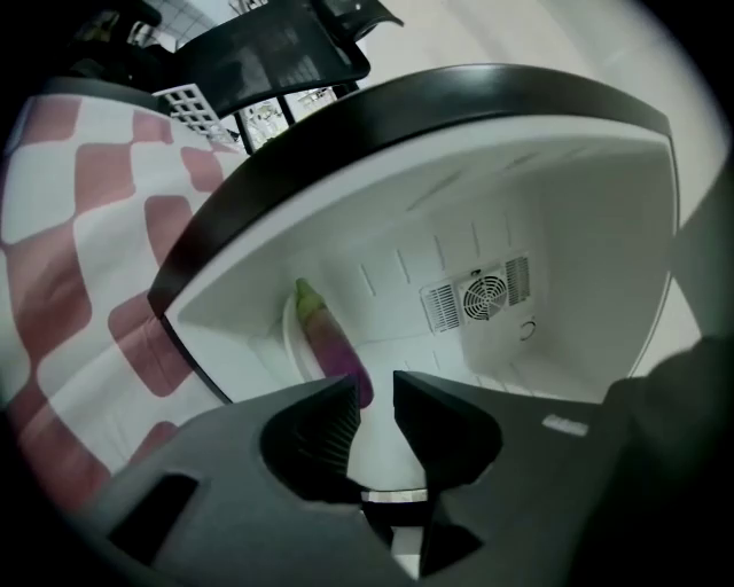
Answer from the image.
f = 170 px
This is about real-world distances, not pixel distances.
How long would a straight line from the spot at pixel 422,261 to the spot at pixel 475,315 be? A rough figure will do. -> ~14 centimetres
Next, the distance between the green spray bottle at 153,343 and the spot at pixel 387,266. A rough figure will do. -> not in the image
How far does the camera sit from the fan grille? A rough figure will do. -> ~26 centimetres
